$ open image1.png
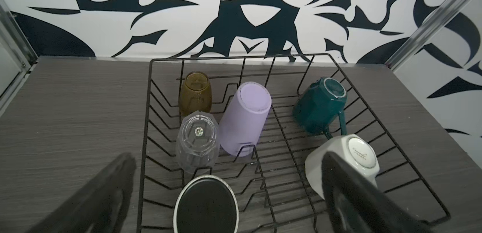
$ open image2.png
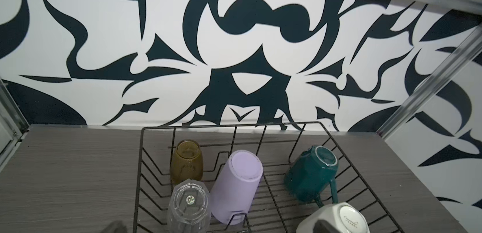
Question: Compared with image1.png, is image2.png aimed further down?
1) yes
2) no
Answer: 2

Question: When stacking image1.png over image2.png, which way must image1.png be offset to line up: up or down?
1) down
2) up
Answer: 1

